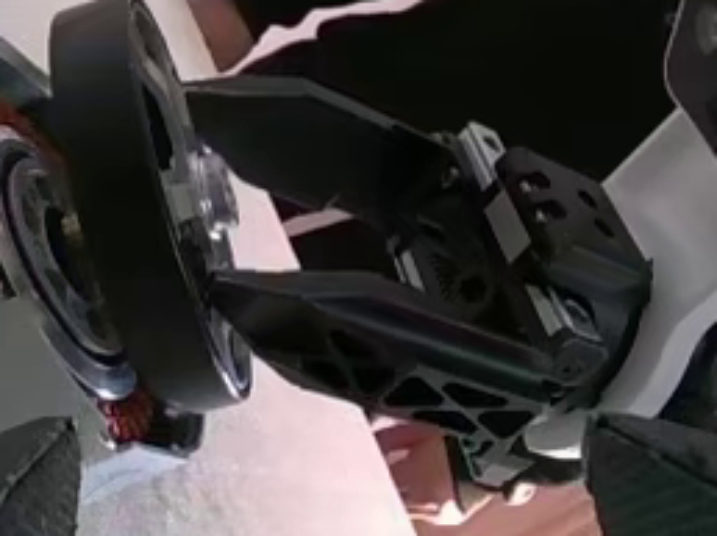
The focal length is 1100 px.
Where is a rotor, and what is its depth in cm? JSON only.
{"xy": [129, 209], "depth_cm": 20.3}
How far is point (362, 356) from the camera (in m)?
0.21
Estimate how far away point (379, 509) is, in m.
0.77
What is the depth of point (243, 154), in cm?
26.0
